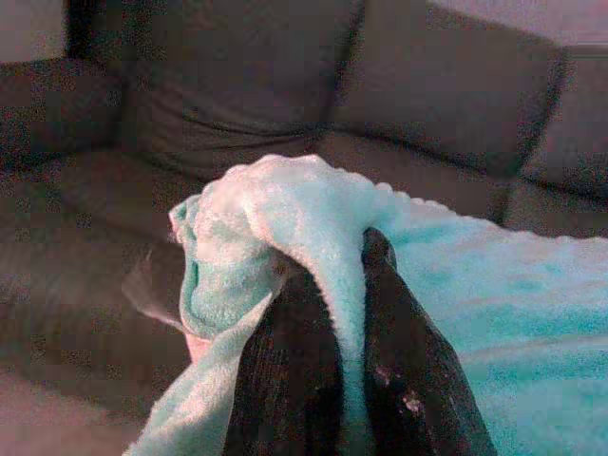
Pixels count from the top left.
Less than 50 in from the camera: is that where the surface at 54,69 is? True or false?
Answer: True.
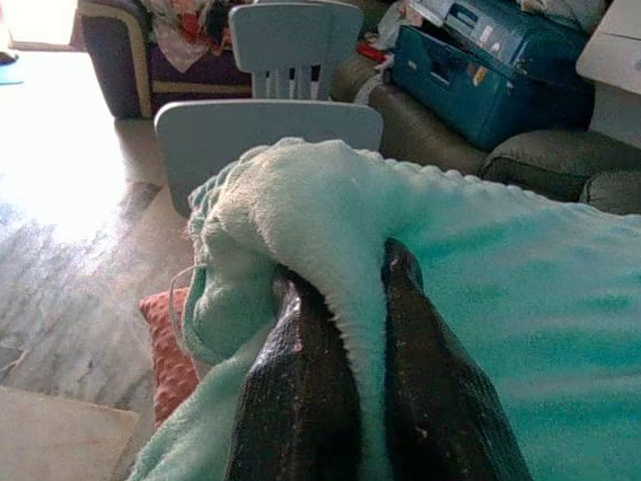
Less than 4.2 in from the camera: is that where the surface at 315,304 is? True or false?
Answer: True.
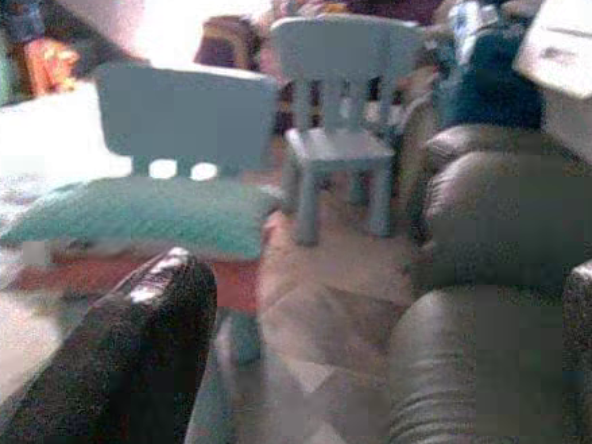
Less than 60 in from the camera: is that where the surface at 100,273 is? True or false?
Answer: True.
